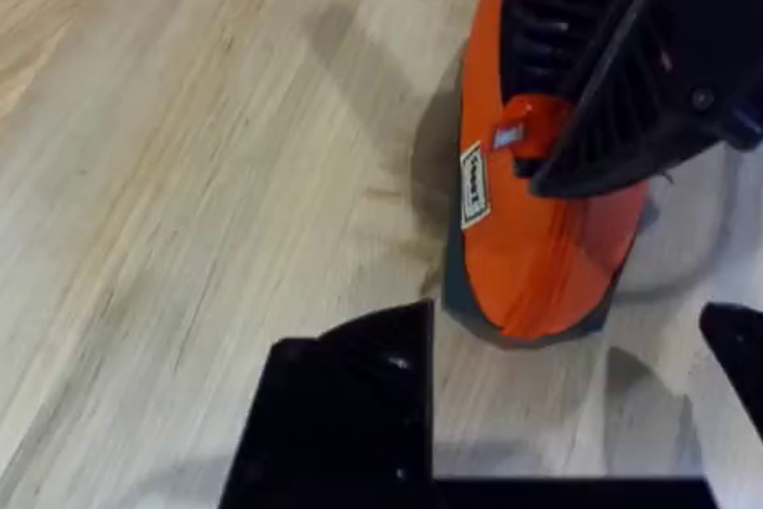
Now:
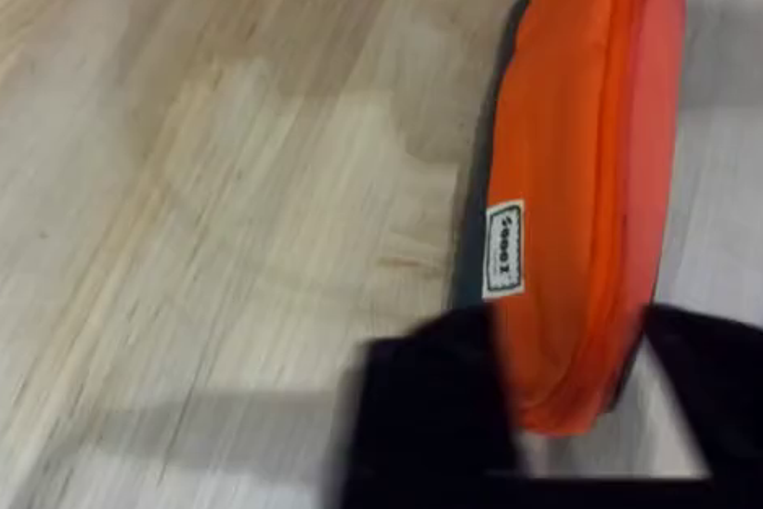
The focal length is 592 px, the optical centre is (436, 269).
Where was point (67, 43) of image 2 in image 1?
[106, 19]
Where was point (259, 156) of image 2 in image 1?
[263, 107]
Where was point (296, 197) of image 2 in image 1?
[295, 140]
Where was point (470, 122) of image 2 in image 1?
[448, 77]
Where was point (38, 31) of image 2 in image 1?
[83, 11]
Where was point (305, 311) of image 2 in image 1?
[300, 233]
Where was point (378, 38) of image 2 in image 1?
[367, 9]
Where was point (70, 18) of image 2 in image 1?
[109, 0]
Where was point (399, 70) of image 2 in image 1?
[386, 35]
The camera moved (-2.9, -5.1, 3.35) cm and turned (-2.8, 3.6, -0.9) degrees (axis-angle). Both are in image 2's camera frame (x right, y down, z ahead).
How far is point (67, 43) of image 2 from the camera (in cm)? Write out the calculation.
Same point in image 1: (106, 19)
Lens distortion: small
With the camera's turn undone = (106, 19) rotated by (2.8, -3.6, 0.9) degrees = (51, -32)
Shift in y = -32 − 43 = -75 px
Pixels from centre = -32 − 269 = -301 px
Depth = (focal length × move down − pixels from centre × move ahead) ÷ shift = (592 × (-5.1) − (-301) × 3.35) ÷ (-75) = (-3019.2 − (-1008.35)) ÷ (-75) = -2010.85 ÷ (-75) = 26.8 cm
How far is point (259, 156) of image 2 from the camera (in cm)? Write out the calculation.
Same point in image 1: (263, 107)
Lens distortion: small
With the camera's turn undone = (263, 107) rotated by (2.8, -3.6, 0.9) degrees = (222, 69)
Shift in y = 69 − 156 = -87 px
Pixels from centre = 69 − 269 = -200 px
Depth = (focal length × move down − pixels from centre × move ahead) ÷ shift = (592 × (-5.1) − (-200) × 3.35) ÷ (-87) = (-3019.2 − (-670)) ÷ (-87) = -2349.2 ÷ (-87) = 27.0 cm
